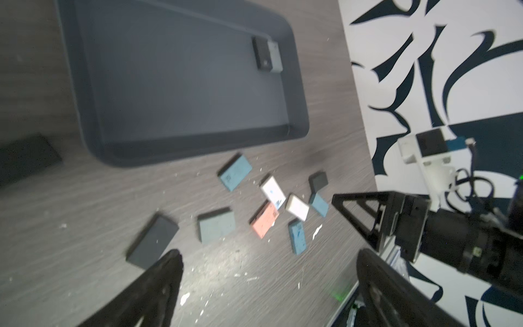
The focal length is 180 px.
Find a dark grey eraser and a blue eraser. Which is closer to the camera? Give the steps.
Dark grey eraser: pixel (146, 253), depth ≈ 18.3 cm
Blue eraser: pixel (238, 169), depth ≈ 25.4 cm
Compare the depths: 18.3 < 25.4
Closer: dark grey eraser
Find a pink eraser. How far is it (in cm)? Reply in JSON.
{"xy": [265, 218], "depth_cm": 27.5}
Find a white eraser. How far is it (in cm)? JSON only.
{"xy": [297, 207], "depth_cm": 31.7}
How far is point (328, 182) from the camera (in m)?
0.378
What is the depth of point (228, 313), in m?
0.234
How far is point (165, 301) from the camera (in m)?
0.083
